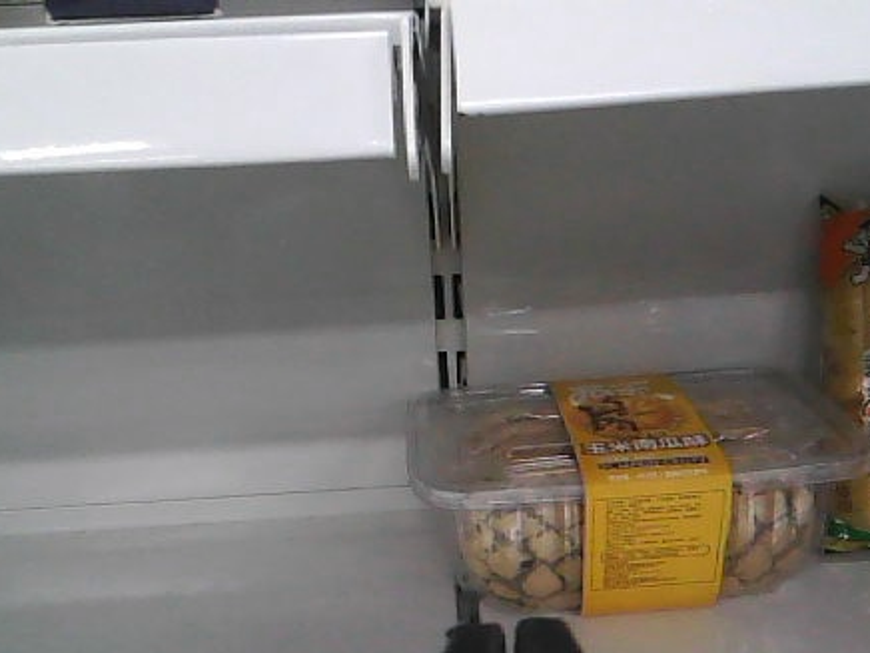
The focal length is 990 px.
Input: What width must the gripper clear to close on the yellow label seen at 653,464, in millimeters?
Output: 71 mm
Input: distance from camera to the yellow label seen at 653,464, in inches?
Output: 19 in
